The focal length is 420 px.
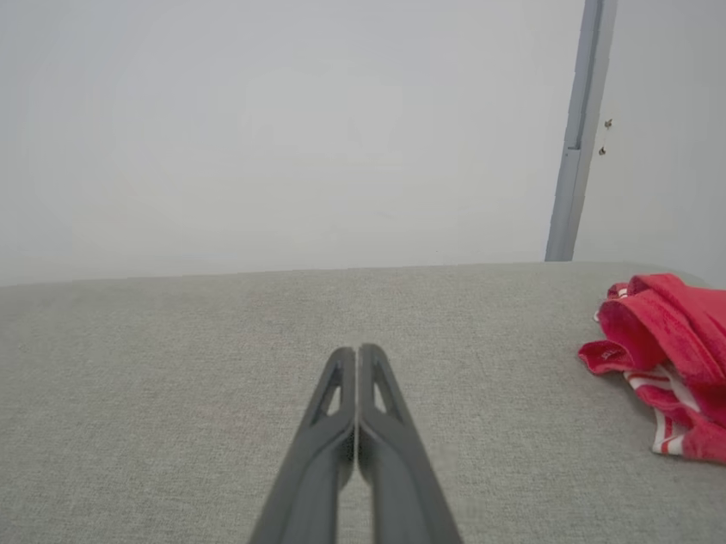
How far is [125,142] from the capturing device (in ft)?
1.96

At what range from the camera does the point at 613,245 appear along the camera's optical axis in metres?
0.72

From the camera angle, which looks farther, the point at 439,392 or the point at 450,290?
the point at 450,290

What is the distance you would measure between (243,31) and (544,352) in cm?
51.4

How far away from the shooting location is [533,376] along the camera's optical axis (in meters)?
0.30

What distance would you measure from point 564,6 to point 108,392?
2.109 ft

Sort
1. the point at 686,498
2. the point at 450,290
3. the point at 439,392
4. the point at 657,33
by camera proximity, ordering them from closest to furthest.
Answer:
the point at 686,498 → the point at 439,392 → the point at 450,290 → the point at 657,33

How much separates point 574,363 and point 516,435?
0.09 meters

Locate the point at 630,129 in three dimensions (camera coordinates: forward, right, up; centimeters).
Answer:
(64.2, 39.3, 21.0)

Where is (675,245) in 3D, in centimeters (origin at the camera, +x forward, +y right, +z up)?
(72.4, 52.2, 4.4)

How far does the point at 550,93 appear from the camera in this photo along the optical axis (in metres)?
0.58

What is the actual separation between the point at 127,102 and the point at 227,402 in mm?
493

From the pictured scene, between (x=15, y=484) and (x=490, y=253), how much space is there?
2.028 feet

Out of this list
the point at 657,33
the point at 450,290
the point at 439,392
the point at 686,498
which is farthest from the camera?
the point at 657,33

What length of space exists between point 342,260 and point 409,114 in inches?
9.37

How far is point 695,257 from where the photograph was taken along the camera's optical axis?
73.3 centimetres

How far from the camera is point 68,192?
631 millimetres

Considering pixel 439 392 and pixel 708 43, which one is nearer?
pixel 439 392

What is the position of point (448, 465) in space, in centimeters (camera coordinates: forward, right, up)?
(23.5, 4.7, -10.8)

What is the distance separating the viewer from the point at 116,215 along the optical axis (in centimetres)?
64.7

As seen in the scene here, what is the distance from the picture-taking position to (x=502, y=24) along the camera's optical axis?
21.36 inches

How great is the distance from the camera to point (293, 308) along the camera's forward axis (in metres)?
0.39

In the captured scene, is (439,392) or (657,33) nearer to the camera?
(439,392)
